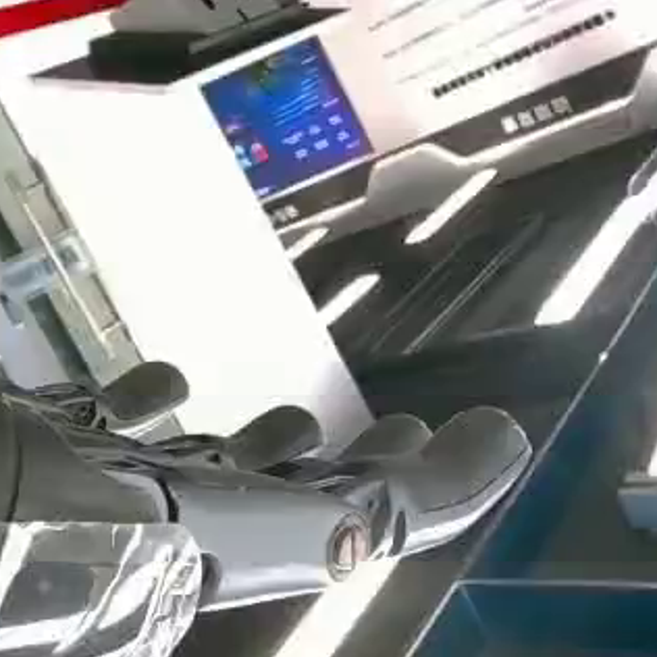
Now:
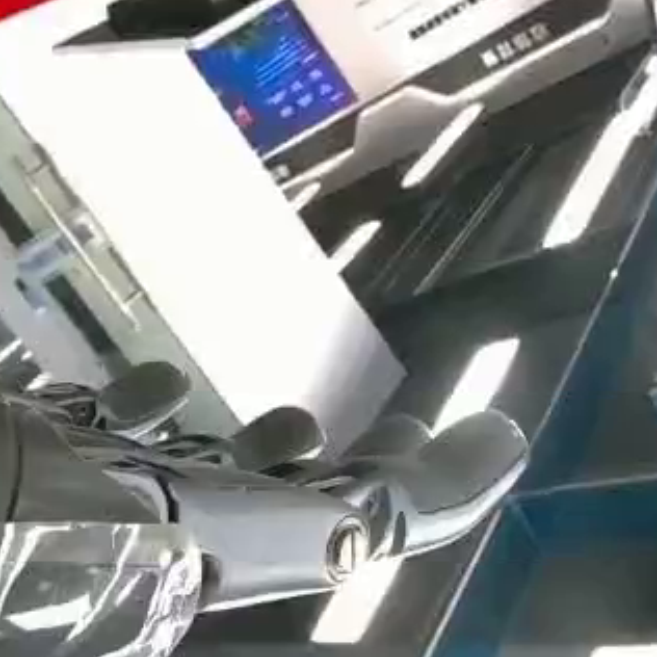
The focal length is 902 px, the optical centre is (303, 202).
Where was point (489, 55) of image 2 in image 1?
[509, 121]
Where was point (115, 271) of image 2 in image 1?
[95, 298]
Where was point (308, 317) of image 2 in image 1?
[288, 367]
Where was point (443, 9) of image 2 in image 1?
[469, 71]
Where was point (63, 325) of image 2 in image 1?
[40, 345]
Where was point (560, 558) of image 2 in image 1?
[508, 655]
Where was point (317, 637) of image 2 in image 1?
out of view
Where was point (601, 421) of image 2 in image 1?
[569, 514]
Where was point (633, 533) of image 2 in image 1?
[585, 639]
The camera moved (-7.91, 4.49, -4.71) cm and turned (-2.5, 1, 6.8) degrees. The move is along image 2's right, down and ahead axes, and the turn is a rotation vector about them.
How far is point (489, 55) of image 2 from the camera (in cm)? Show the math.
In image 1: (509, 121)
Lens distortion: small
Without the rotation = (509, 121) rotated by (2.5, -1, -6.8) degrees = (480, 59)
Shift in x = 480 - 489 = -9 px, too small to triangulate
Depth ~ 692.1 cm
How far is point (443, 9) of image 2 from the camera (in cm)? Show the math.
In image 1: (469, 71)
Lens distortion: small
Without the rotation = (469, 71) rotated by (2.5, -1, -6.8) degrees = (435, 13)
Shift in x = 435 - 443 = -8 px, too small to triangulate
Depth ~ 695.8 cm
